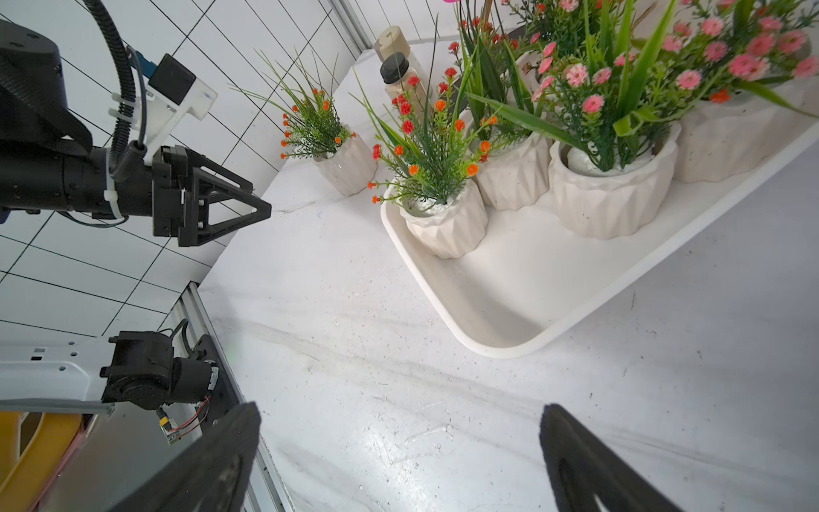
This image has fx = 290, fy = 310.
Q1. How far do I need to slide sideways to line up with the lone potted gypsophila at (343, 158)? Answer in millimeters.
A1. left by 93 mm

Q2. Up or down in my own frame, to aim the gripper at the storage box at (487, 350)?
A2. down

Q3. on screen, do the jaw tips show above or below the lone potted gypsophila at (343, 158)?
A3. below

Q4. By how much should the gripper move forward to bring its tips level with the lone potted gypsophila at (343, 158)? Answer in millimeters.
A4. 413 mm

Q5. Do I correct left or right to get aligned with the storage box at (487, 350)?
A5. right

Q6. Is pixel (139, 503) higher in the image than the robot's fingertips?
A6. no

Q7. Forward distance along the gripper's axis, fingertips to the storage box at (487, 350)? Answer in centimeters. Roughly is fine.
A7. 11 cm

